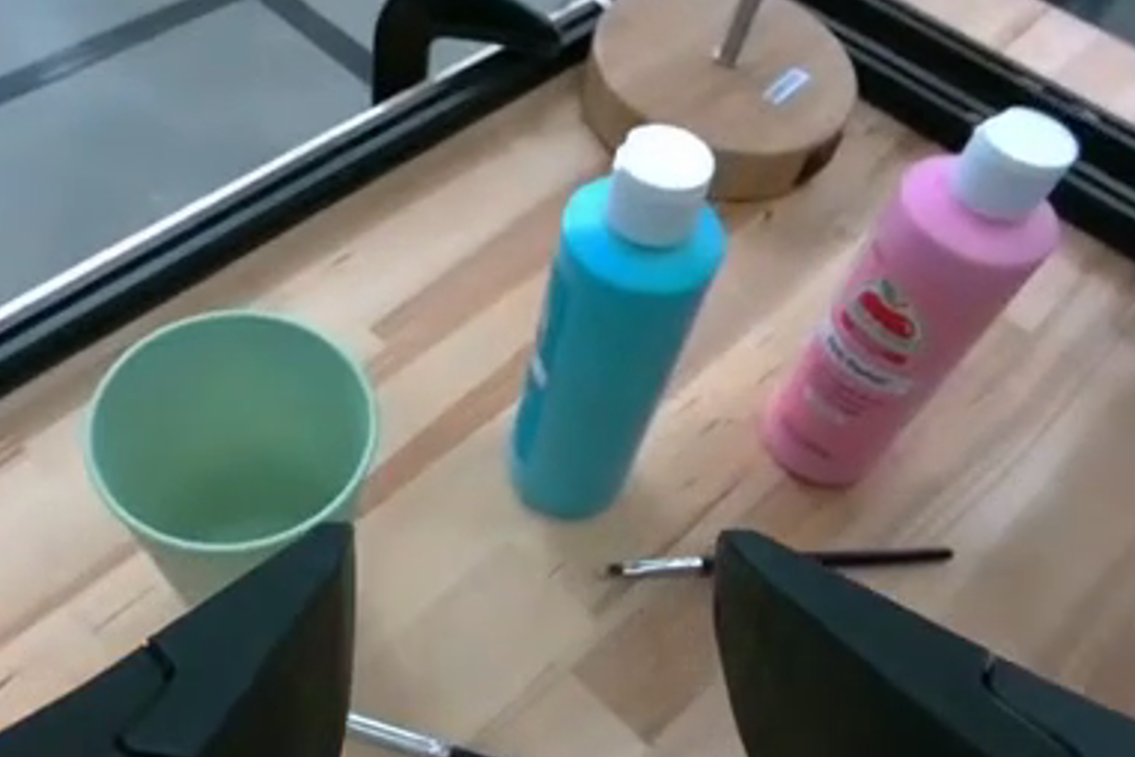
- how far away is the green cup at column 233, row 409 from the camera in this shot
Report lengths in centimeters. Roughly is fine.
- Approximately 32 cm
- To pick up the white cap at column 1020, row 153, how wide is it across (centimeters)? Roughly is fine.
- Approximately 3 cm
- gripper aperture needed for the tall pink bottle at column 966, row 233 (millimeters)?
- Approximately 47 mm
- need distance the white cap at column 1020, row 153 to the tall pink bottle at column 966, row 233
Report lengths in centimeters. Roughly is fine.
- Approximately 3 cm
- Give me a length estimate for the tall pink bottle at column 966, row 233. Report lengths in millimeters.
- Approximately 161 mm
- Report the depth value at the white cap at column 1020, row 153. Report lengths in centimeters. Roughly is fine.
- Approximately 28 cm
